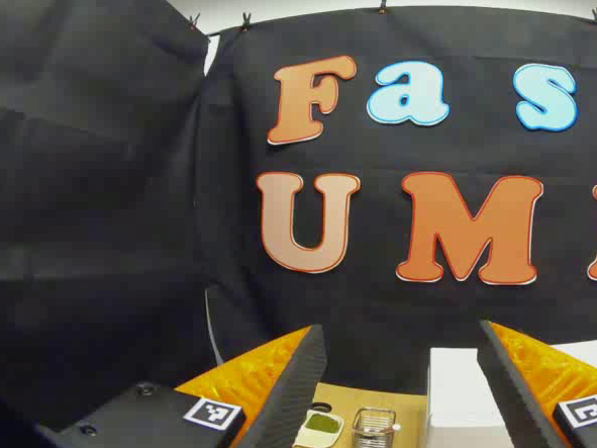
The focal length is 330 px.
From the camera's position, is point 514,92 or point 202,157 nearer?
point 514,92

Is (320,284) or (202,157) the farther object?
(202,157)

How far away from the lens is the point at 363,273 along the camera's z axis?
0.791m

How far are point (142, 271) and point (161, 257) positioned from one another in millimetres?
87

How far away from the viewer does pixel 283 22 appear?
1026 mm

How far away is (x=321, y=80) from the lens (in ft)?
2.989

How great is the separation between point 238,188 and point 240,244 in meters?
0.199

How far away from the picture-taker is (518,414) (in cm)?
7.0

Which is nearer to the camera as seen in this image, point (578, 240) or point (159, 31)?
point (578, 240)

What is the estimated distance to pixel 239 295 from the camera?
3.429 feet

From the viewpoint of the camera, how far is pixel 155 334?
0.847 metres

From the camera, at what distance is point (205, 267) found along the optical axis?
1.077 meters

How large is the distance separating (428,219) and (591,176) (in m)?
0.448

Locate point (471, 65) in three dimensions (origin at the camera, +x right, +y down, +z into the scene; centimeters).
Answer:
(45.7, -50.5, 70.2)

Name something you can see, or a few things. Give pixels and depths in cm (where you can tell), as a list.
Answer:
- little clear glass container [374, 432]
- white box-shaped appliance [461, 428]: 27.5 cm

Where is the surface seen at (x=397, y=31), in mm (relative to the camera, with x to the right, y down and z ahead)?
(274, -692, 823)

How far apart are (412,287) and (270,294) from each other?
421 millimetres

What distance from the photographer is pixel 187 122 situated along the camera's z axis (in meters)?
1.062
